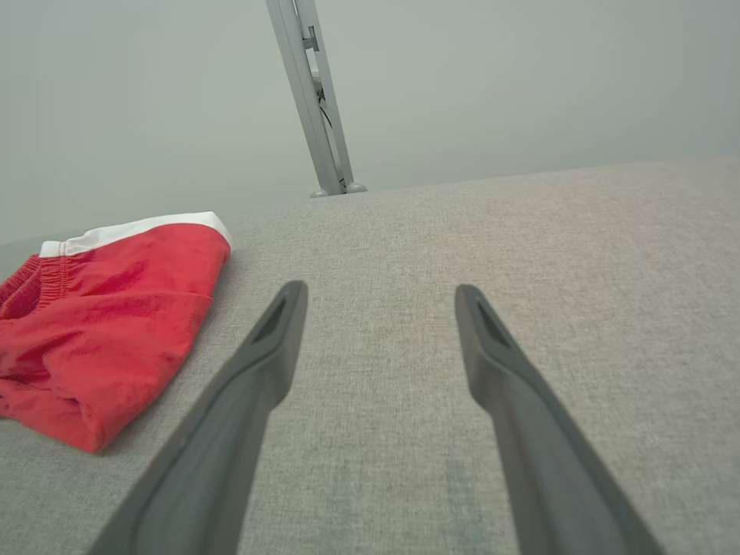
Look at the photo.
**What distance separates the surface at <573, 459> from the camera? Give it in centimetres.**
about 6.0 centimetres

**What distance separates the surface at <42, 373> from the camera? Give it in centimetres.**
about 20.7 centimetres

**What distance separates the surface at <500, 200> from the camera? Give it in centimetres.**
about 32.6 centimetres

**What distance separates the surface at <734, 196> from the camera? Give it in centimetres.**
about 26.8 centimetres

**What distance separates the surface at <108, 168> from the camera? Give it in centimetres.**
about 74.9 centimetres

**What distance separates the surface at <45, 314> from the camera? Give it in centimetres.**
about 21.5 centimetres

